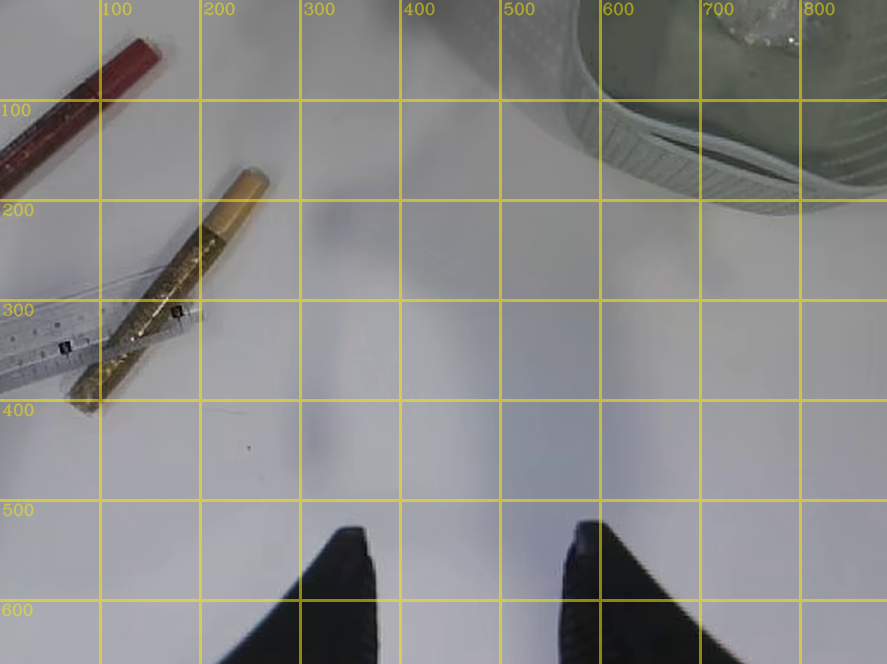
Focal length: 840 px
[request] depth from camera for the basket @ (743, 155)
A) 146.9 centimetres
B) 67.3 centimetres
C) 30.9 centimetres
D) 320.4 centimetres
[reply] C
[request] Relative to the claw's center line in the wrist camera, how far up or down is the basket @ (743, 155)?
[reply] Up: 1.8 centimetres
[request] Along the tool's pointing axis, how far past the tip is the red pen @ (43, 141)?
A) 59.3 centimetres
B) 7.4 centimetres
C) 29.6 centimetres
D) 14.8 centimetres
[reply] C
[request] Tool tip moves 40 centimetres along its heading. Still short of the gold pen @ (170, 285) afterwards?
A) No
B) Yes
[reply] A
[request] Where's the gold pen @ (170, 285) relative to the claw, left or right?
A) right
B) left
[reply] B
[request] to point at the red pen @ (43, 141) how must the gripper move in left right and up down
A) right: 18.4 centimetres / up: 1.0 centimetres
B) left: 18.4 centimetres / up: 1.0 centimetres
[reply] B
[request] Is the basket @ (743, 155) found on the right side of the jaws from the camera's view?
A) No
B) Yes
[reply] B
